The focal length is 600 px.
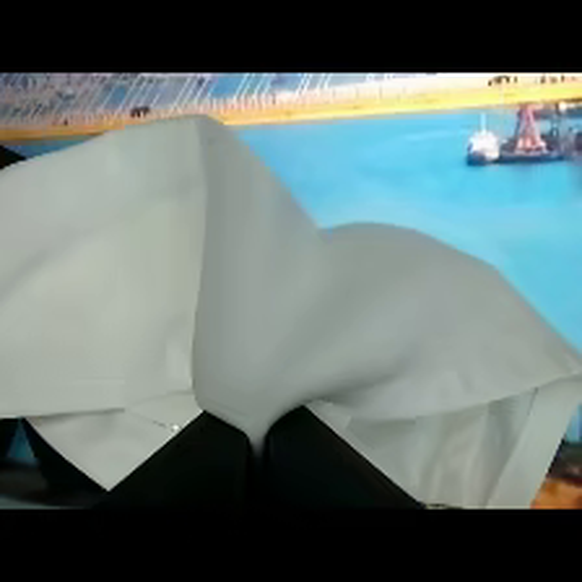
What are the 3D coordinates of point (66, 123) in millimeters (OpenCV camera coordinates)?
(-132, -142, 424)

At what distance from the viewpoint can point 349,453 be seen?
0.165 m

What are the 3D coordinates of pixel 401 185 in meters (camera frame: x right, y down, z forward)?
(0.088, -0.081, 0.353)

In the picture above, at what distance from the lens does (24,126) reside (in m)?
0.436

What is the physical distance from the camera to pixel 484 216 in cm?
34.0

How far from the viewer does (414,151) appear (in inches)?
13.73

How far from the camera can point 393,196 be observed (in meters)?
0.355

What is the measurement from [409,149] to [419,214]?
0.038m

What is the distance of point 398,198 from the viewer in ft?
1.164

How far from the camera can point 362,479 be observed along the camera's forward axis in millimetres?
152

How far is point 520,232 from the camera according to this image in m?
0.334

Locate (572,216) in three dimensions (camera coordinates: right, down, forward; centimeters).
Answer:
(17.3, -5.7, 32.4)

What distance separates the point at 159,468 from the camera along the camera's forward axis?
155mm

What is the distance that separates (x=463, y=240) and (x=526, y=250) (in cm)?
3.4
